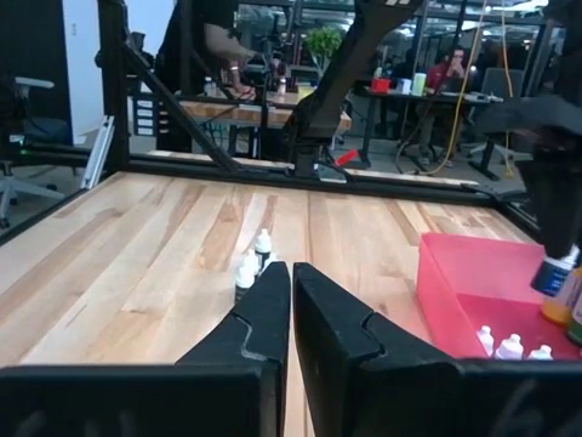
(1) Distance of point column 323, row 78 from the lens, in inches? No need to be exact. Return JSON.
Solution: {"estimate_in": 26}
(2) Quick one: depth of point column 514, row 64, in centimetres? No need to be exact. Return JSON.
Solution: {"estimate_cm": 367}
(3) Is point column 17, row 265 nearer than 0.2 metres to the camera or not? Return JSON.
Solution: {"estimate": false}
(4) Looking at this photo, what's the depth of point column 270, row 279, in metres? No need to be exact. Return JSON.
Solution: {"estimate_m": 0.09}
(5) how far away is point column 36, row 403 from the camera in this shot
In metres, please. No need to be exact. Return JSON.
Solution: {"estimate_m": 0.03}
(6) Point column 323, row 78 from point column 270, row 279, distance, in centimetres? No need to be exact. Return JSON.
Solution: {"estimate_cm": 63}
